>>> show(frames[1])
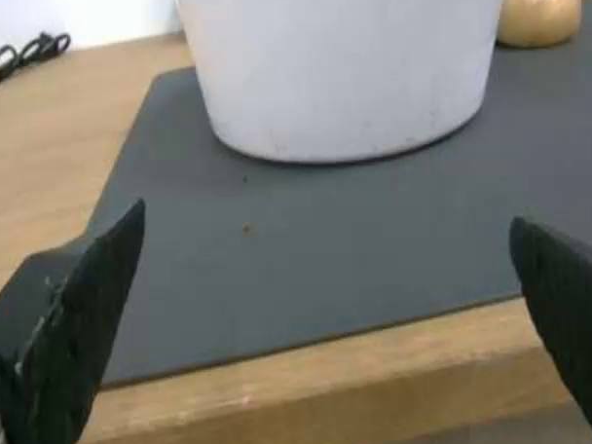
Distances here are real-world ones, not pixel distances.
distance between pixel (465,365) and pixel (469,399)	0.010 m.
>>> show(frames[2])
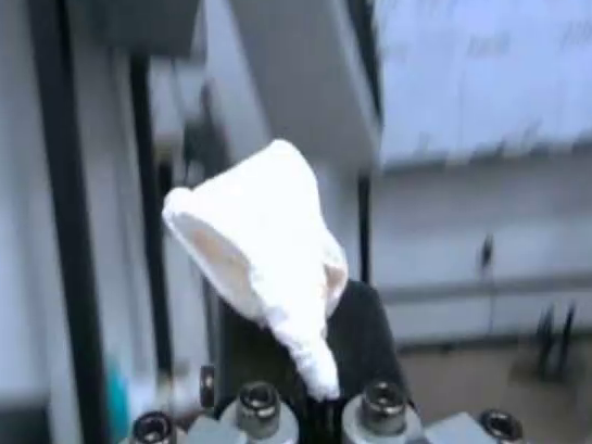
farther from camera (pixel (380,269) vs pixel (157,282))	Pixel (380,269).
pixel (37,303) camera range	0.820 m.
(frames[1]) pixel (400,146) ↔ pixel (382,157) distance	0.012 m.
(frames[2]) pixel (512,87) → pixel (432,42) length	0.428 m.
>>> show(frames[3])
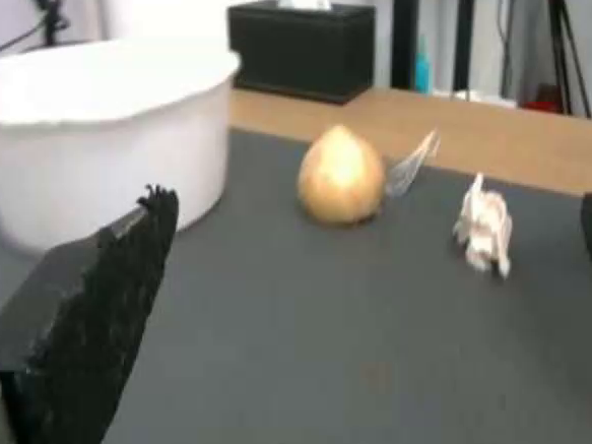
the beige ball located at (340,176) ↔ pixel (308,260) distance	0.064 m.
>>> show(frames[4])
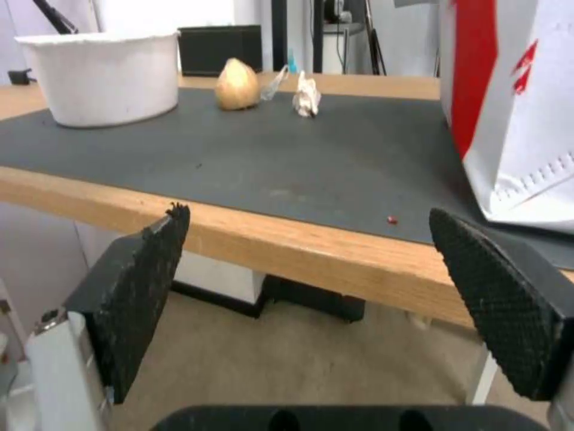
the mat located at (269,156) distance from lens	0.331 m.
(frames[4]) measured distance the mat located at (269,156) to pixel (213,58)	0.581 m.
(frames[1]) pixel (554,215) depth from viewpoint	0.207 m.
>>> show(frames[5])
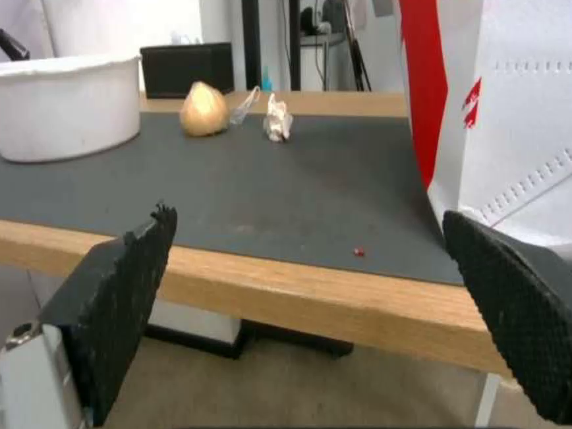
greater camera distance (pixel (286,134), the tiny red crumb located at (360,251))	Pixel (286,134).
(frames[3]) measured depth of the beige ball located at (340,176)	0.412 m.
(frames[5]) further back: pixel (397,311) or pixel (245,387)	Pixel (245,387).
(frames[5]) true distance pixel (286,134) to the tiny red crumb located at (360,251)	0.253 m.
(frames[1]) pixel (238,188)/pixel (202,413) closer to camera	Pixel (202,413).
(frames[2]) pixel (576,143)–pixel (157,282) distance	2.290 m.
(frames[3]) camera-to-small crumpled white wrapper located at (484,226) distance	0.356 m.
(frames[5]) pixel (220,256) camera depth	0.250 m.
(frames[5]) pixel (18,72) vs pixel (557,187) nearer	Pixel (557,187).
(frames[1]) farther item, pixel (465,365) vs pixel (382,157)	Pixel (382,157).
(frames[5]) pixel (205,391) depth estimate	1.048 m.
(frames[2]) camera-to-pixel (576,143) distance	2.780 m.
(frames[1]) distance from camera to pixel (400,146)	0.263 m.
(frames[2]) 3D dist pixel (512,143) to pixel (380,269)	0.803 m.
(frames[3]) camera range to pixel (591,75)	2.513 m.
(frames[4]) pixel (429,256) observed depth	0.192 m.
